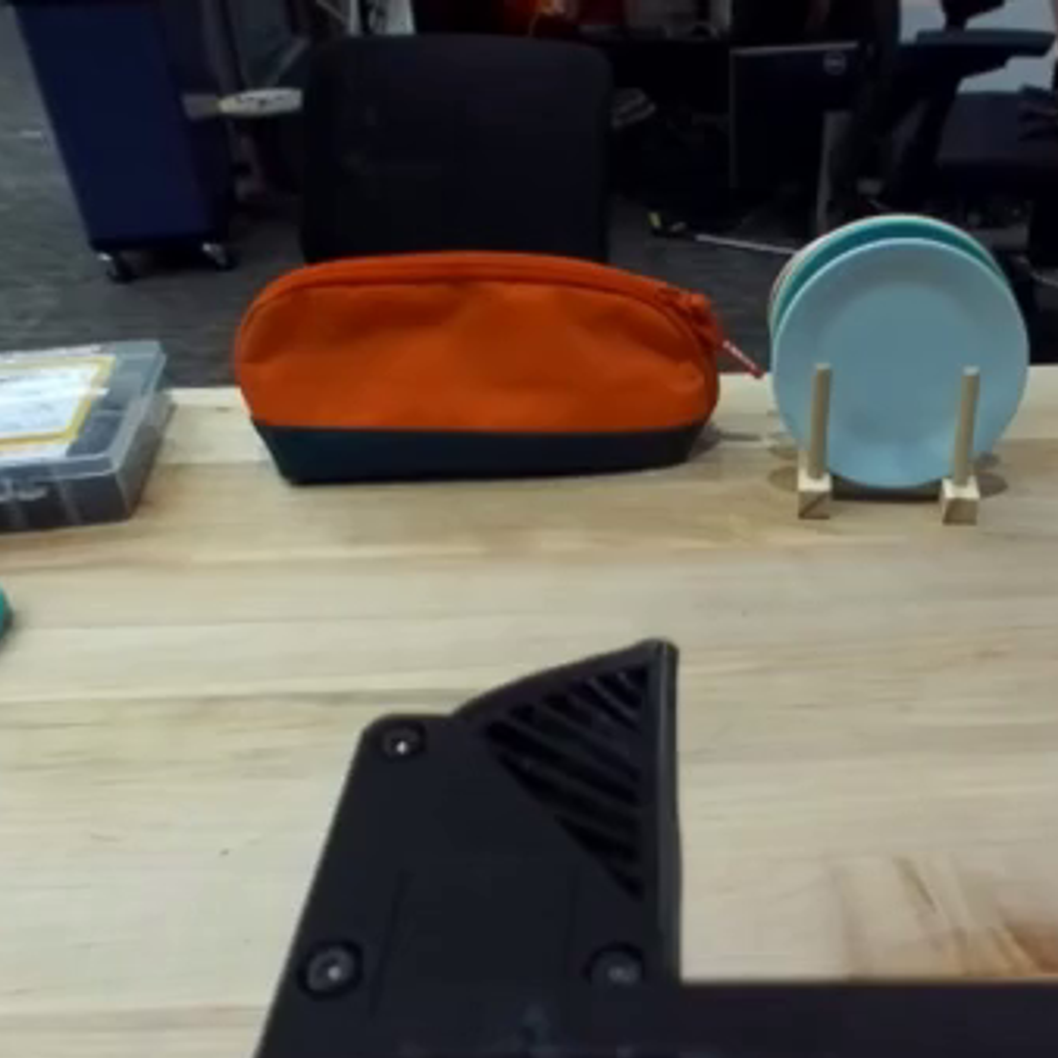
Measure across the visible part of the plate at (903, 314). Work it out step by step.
Actual size ≈ 11.2 cm
Edges: (774, 363), (1025, 363)
Size in the image = 1025 − 774 = 251 px
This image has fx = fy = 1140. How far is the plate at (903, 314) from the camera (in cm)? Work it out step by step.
Distance = focal length × actual size / size in the image = 1140 × 11.2 / 251 = 50.9 cm
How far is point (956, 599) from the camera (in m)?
0.489
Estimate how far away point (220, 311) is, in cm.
305.8
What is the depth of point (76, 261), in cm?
337.8
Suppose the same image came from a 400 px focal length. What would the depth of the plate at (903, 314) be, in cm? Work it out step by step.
Distance = focal length × actual size / size in the image = 400 × 11.2 / 251 = 17.8 cm
